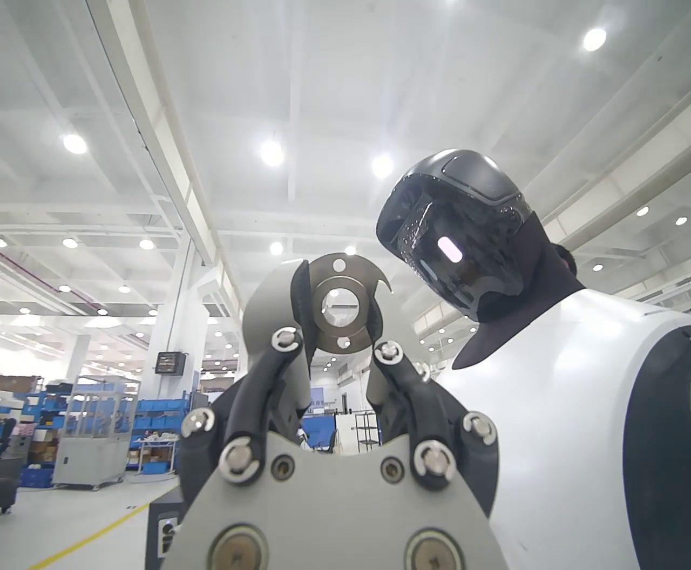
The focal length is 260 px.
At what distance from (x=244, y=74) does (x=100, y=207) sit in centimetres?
334.5

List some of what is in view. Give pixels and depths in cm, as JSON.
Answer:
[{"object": "metal flange", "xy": [364, 279], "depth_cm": 13.3}]

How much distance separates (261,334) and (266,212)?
18.334ft

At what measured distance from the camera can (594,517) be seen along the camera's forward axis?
0.131 meters

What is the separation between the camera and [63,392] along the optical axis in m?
4.758

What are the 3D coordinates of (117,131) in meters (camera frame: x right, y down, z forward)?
(-3.164, -2.250, 3.476)

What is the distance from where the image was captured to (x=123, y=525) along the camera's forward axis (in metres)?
2.614

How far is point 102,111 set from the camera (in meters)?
3.266

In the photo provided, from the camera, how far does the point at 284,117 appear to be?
3964mm

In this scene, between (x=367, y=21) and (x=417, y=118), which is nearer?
(x=367, y=21)

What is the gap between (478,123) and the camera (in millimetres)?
4292

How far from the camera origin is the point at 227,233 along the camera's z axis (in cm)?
567.4

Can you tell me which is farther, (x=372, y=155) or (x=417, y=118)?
(x=372, y=155)

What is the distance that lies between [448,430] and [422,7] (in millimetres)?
4822

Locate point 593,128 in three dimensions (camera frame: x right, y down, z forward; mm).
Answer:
(4632, -2897, 4223)

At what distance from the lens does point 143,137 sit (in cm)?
340.9

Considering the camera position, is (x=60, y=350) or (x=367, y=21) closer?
(x=367, y=21)

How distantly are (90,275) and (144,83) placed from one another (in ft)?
15.972
